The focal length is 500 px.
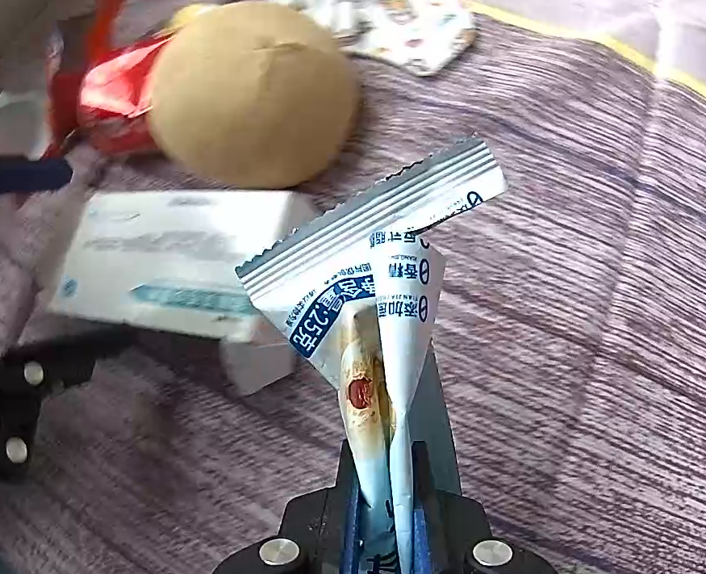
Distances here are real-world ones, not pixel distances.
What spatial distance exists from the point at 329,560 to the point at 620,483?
13.7 cm

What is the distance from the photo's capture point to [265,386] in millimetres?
191

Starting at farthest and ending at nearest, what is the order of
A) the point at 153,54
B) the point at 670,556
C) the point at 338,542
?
the point at 153,54 → the point at 670,556 → the point at 338,542

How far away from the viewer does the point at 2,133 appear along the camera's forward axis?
0.239 m

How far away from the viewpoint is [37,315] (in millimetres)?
217

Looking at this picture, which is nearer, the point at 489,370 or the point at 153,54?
the point at 489,370

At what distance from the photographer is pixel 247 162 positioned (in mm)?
194

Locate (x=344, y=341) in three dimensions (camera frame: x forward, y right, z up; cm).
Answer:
(10.7, -0.2, -1.2)

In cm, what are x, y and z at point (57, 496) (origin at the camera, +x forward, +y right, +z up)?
(18.4, -13.8, -9.2)

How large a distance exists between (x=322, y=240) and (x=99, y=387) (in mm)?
147

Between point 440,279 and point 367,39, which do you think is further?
point 367,39

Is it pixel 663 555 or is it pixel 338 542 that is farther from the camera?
pixel 663 555

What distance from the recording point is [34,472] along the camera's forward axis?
7.48 inches

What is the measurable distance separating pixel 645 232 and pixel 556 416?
93 millimetres

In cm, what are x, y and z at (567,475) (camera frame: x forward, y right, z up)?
(16.2, 7.9, -6.9)

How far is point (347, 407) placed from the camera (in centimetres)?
9.8

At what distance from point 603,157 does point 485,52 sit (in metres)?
0.085

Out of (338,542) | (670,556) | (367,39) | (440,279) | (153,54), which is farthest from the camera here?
(367,39)

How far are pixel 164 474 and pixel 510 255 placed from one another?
16.8 centimetres

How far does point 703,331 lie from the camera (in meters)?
0.173

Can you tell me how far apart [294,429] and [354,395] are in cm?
9.4

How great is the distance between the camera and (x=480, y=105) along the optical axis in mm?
221

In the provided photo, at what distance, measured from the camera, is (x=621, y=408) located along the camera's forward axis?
16.6 centimetres
